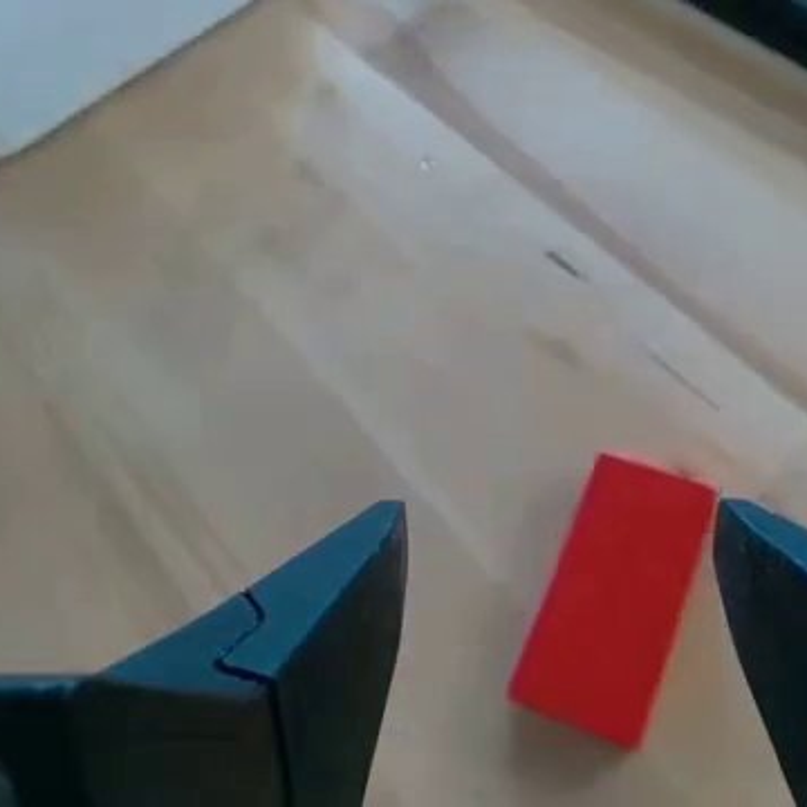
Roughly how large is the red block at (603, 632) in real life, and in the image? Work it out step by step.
Actual size ≈ 6.2 cm
Endpoints: (572, 728), (659, 466)
Size in the image = √((659 − 572)² + (728 − 466)²) = 276 px
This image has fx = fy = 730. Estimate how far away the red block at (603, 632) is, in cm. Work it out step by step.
Distance = focal length × actual size ÷ size in the image = 730 × 6.2 ÷ 276 = 16.4 cm
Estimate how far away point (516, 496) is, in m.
0.193
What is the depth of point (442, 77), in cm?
26.5
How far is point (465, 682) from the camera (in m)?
0.174
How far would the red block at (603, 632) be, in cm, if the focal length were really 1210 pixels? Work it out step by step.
Distance = focal length × actual size ÷ size in the image = 1210 × 6.2 ÷ 276 = 27.2 cm
